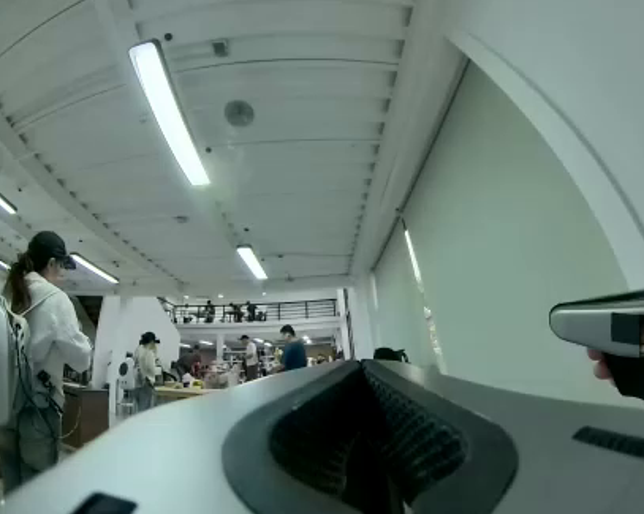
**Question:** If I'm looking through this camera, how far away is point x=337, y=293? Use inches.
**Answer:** 207.4 in

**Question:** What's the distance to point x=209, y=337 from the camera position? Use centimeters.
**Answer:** 537.1 cm

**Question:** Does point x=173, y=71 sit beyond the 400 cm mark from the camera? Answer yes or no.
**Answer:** no

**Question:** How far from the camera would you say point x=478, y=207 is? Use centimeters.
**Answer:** 150.1 cm

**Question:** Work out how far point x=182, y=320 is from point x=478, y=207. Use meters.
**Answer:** 6.384 m

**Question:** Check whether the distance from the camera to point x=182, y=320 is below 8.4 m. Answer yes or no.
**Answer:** yes

